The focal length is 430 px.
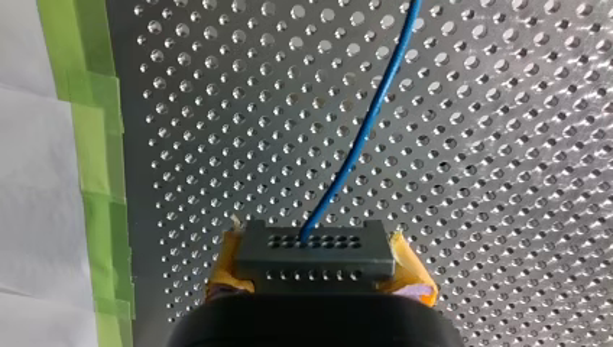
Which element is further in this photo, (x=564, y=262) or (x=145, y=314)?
(x=145, y=314)

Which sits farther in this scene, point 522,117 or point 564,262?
point 564,262

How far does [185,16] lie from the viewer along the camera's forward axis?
30.0 centimetres

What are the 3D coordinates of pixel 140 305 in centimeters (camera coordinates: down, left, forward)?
(12.2, 17.0, 44.3)

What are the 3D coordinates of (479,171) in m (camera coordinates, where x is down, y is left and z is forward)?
(-0.011, -0.131, 0.334)

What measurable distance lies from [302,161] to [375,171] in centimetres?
5.8

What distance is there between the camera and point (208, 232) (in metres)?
0.39

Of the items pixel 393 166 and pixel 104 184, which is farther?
pixel 104 184

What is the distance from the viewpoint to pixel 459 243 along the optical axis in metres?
0.37

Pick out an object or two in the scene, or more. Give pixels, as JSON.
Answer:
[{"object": "connector", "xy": [315, 249]}]

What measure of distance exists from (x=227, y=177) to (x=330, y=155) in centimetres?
8.8

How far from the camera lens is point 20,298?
18.46 inches

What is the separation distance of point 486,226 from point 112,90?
1.031 feet

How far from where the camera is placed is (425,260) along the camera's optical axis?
0.38 meters

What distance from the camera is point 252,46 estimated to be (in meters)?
0.30

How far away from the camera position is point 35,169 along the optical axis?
0.38 metres

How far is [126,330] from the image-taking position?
46.5cm
